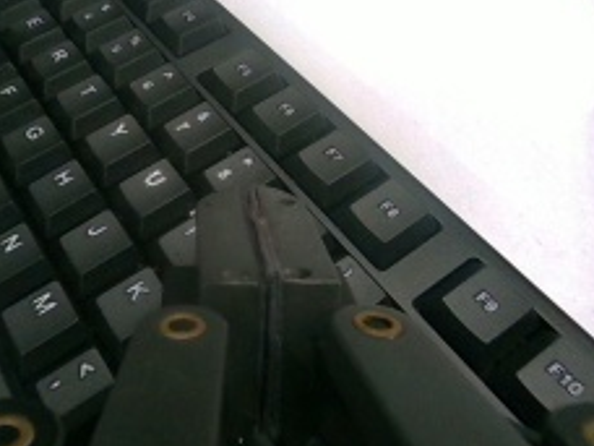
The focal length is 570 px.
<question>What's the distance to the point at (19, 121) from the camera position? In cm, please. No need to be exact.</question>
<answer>Maybe 14 centimeters.</answer>
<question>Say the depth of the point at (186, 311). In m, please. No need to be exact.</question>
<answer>Maybe 0.07 meters.</answer>
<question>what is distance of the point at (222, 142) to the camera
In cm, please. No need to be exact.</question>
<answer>Around 14 centimeters.</answer>
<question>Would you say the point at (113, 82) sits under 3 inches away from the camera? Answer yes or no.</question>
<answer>No.</answer>
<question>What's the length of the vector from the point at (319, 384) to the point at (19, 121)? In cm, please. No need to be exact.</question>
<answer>Just about 11 centimeters.</answer>
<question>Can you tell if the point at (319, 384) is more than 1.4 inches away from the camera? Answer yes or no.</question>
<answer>Yes.</answer>
